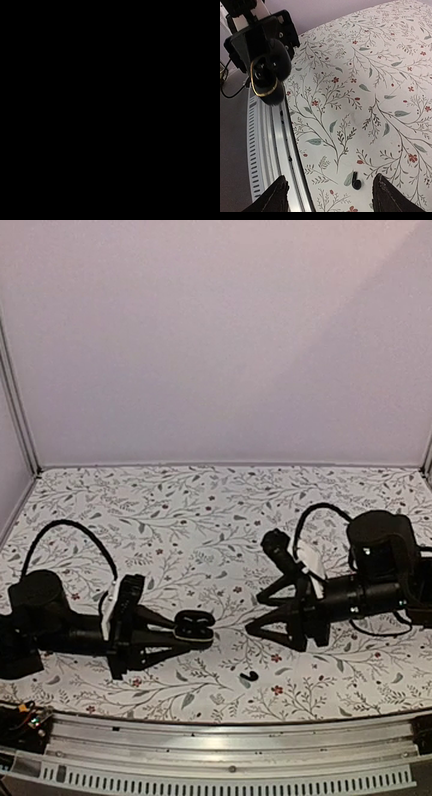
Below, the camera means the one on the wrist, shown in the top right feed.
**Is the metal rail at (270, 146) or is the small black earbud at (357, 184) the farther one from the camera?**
The metal rail.

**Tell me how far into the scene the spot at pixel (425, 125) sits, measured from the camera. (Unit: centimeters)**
About 23.2 cm.

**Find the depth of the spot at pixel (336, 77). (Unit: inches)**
About 14.5 in.

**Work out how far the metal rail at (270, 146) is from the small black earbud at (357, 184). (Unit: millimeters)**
About 202 mm.

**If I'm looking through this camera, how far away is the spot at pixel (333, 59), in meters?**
About 0.414 m.

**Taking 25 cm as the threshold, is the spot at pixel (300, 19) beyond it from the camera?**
Yes.

